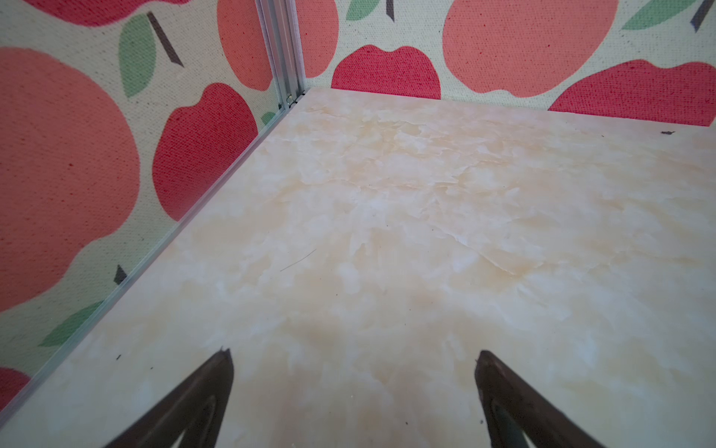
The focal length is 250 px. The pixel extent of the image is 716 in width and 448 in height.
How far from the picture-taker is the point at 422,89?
1.311ft

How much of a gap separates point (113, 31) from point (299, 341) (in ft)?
0.895

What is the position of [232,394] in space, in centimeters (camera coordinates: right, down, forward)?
(-6.9, 9.3, 14.3)

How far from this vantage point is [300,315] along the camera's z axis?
0.171 metres

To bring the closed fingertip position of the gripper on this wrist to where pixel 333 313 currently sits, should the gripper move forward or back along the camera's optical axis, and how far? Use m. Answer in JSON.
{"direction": "forward", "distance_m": 0.077}

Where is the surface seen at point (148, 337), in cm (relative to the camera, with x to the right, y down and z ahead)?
(-13.4, 7.2, 16.5)

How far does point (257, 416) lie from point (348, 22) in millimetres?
441

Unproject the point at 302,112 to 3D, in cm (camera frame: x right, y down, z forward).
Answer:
(-7.2, -14.1, 35.5)

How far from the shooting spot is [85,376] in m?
0.151

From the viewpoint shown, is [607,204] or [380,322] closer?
[380,322]

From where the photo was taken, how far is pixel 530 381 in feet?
0.464

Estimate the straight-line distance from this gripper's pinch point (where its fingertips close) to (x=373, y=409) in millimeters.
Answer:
63

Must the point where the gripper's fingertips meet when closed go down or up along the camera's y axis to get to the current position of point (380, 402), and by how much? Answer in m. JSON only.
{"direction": "down", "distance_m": 0.043}

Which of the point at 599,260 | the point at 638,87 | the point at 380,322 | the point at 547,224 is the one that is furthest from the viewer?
the point at 638,87

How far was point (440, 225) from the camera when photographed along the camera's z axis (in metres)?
0.217

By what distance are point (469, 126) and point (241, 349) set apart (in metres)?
0.326

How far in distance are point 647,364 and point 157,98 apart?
0.422 m

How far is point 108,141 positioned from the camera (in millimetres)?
214

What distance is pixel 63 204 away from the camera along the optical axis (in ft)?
0.636

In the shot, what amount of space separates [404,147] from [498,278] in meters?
0.169

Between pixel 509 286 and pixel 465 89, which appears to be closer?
pixel 509 286

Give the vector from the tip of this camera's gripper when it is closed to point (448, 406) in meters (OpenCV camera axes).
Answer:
(0.052, 0.044, 0.042)

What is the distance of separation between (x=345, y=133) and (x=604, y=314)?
28.0cm

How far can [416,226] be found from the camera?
0.216m

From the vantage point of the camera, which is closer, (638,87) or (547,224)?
(547,224)

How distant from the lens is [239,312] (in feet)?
0.569

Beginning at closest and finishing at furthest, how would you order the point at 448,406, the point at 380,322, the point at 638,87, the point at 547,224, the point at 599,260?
the point at 448,406 < the point at 380,322 < the point at 599,260 < the point at 547,224 < the point at 638,87
